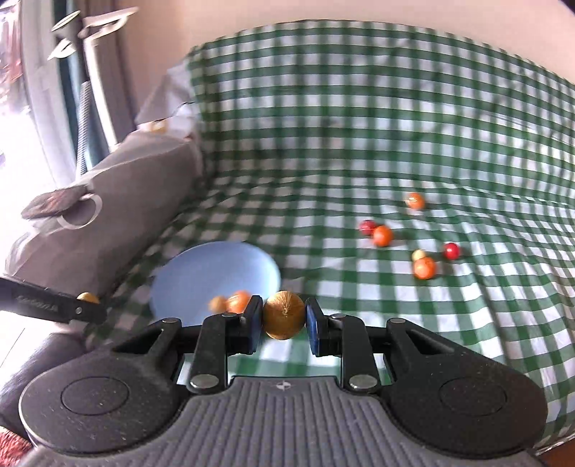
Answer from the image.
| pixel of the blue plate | [215, 269] |
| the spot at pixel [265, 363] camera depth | 30.6 cm |
